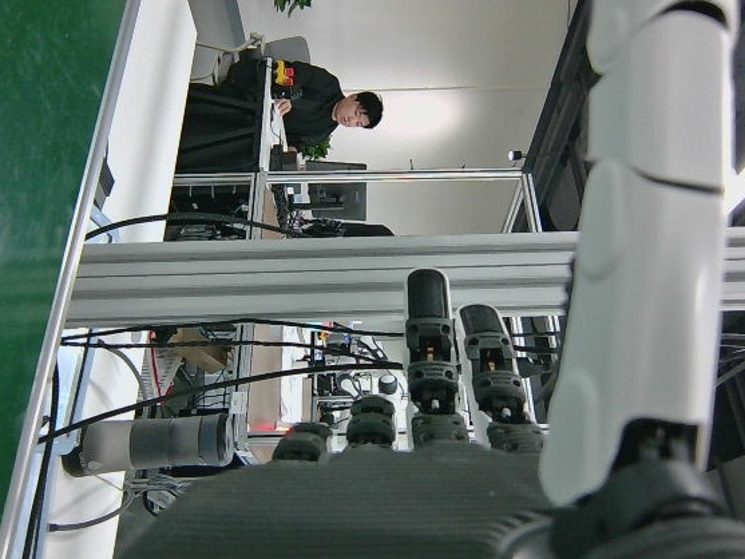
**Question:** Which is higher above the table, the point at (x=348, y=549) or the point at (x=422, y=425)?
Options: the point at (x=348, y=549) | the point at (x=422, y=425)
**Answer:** the point at (x=422, y=425)

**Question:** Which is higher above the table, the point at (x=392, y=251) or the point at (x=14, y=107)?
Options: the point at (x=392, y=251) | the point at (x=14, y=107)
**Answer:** the point at (x=392, y=251)

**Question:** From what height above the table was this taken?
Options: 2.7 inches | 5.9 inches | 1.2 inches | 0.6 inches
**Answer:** 5.9 inches

